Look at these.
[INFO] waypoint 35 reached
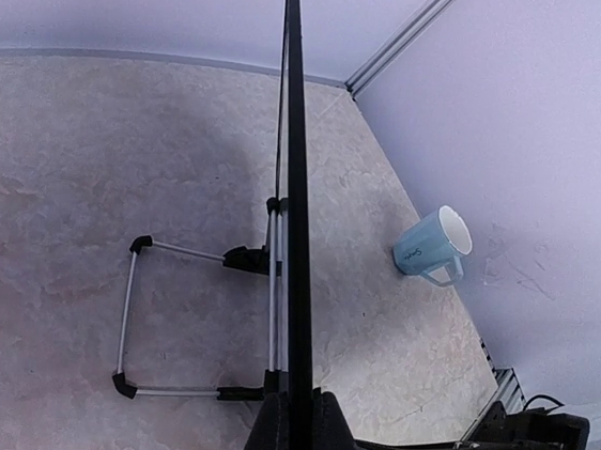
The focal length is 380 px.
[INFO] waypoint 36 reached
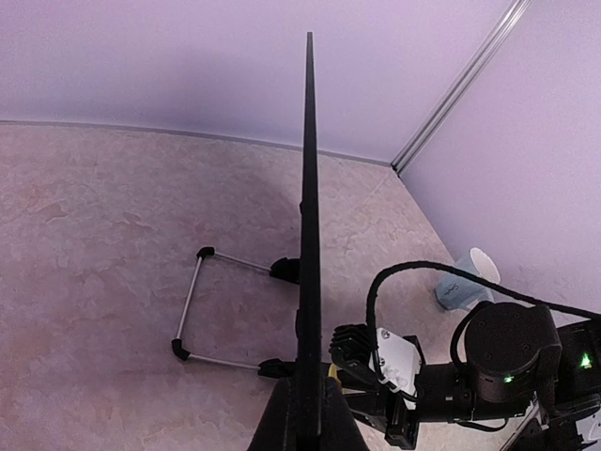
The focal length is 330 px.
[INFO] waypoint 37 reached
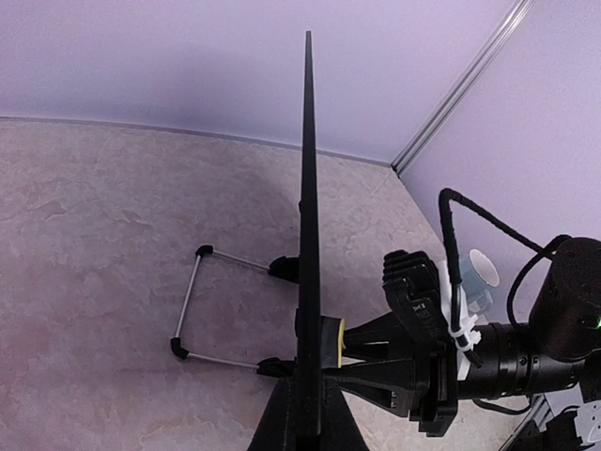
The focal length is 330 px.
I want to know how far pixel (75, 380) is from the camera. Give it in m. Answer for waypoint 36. 0.25
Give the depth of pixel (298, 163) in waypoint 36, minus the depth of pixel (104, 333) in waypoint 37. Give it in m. 0.38
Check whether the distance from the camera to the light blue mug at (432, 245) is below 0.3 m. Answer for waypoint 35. no
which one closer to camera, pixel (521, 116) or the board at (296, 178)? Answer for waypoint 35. board at (296, 178)
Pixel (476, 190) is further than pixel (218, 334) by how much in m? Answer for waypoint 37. 0.39
